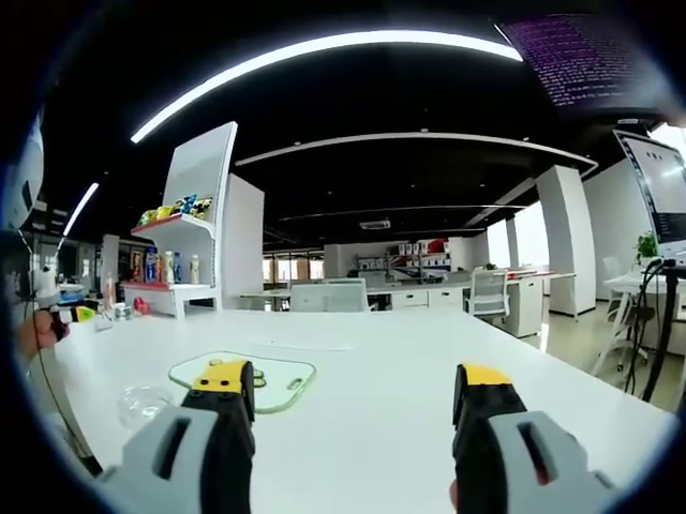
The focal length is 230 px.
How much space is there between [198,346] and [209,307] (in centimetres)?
100.1

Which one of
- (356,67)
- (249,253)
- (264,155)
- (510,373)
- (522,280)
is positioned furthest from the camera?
(249,253)

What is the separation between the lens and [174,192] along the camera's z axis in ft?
4.267

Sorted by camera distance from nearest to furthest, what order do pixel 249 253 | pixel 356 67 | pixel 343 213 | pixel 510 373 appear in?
pixel 510 373, pixel 356 67, pixel 249 253, pixel 343 213

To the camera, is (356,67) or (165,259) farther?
(356,67)

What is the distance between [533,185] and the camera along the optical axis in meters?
3.487

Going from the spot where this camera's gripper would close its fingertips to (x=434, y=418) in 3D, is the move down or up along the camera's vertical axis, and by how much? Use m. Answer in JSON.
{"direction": "down", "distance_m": 0.153}

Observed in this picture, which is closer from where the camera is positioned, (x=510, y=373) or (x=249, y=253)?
(x=510, y=373)

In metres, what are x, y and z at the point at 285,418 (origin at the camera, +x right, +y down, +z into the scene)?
(-0.097, 0.218, 0.239)

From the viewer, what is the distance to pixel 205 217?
3.914ft

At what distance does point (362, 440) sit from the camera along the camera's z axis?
196 millimetres

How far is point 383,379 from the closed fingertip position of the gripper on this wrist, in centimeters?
29.1

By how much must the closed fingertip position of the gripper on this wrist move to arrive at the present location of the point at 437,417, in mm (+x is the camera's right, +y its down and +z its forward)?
(94, 152, 99)

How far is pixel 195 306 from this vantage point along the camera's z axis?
1272 millimetres

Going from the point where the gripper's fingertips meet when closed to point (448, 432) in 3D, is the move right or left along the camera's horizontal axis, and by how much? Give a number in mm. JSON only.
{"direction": "right", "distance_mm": 96}

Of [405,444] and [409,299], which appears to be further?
[409,299]

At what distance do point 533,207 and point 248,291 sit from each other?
5.954 meters

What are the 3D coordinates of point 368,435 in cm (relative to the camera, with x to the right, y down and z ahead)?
(1.3, 21.1, 20.7)

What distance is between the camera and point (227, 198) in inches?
109.38

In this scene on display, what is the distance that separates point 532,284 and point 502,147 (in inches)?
82.88

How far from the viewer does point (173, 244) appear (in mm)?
1185

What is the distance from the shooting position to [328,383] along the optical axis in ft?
1.167

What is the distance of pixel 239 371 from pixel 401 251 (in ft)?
17.570

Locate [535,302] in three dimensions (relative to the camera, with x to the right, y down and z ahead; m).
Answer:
(2.350, 0.591, 2.254)

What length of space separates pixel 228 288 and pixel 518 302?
3777 mm

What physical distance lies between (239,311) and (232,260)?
6.185 feet

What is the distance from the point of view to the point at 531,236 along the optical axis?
405.0 centimetres
